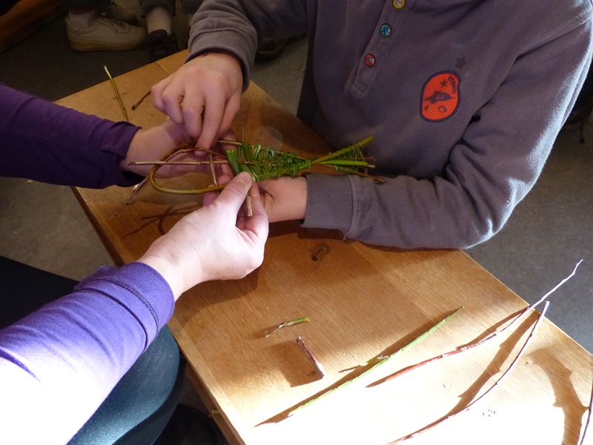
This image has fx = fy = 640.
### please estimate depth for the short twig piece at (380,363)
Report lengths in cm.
65.7 centimetres.

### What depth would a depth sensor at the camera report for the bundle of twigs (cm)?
72.6 centimetres.

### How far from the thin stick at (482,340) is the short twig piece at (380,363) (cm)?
11.6 centimetres.

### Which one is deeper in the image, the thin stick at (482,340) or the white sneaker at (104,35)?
The white sneaker.

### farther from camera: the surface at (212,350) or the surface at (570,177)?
The surface at (570,177).

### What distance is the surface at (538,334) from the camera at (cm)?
68.7 centimetres.

